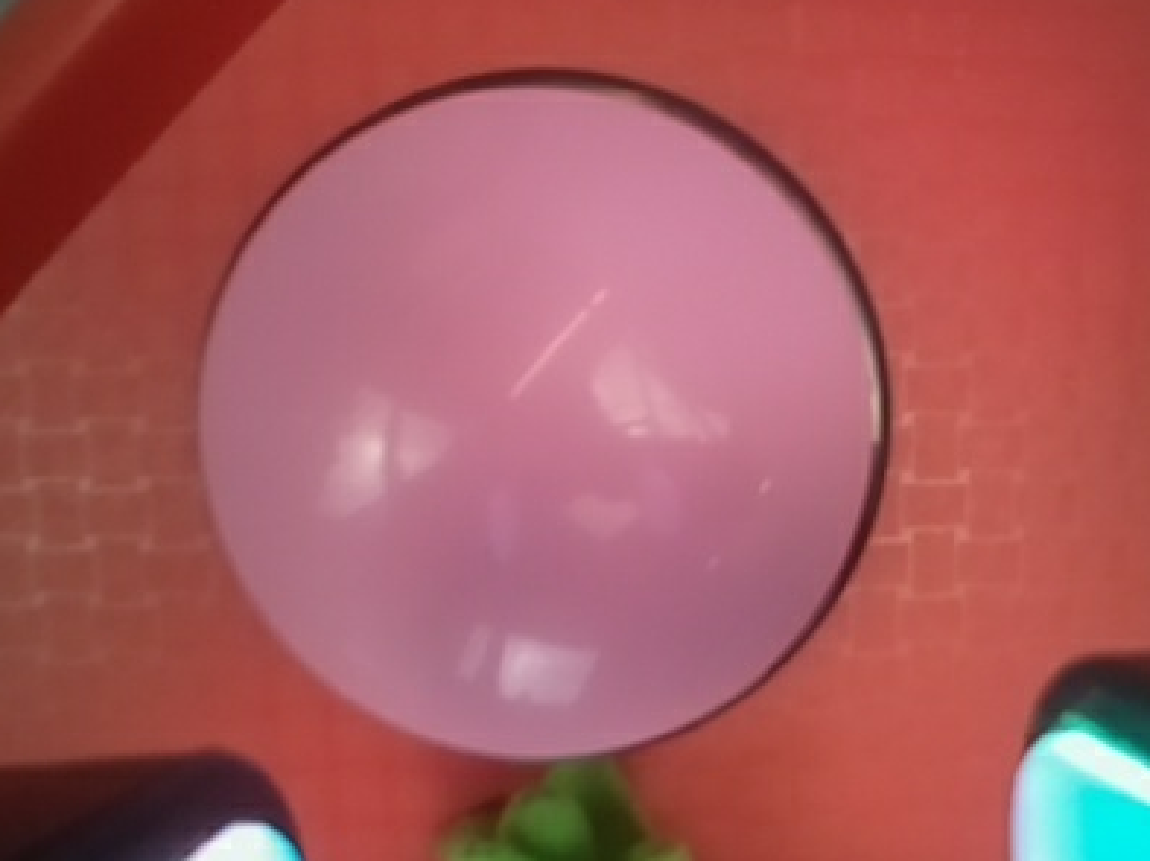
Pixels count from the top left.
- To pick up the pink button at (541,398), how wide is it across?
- About 72 mm across.
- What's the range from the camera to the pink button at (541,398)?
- Roughly 99 mm from the viewpoint.
